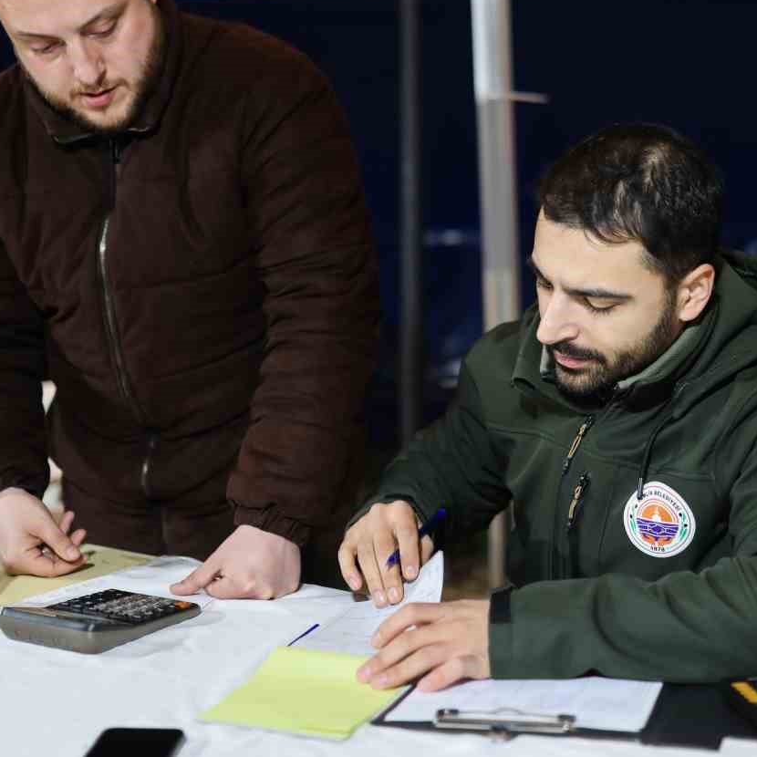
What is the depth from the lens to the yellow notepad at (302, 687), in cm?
129.1
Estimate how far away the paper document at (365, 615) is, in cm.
153.4
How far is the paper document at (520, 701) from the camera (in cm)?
126.5
